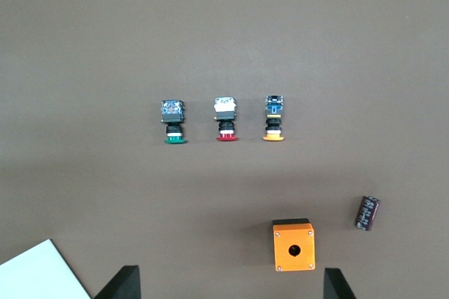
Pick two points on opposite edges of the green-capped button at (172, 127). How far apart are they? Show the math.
Actual span: about 7.9 cm
Endpoints: (172, 99), (173, 143)
Span in pixels = sqrt((173 - 172)^2 + (143 - 99)^2) = 44 px
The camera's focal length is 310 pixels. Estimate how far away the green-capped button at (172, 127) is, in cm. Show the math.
Distance from the camera = focal length * actual span / span in pixels = 310 * 7.9 / 44 = 55.7 cm
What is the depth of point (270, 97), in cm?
56.4
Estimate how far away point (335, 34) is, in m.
0.569
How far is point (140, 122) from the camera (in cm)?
59.9
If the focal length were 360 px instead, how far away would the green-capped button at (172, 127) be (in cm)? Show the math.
Distance from the camera = focal length * actual span / span in pixels = 360 * 7.9 / 44 = 64.6 cm
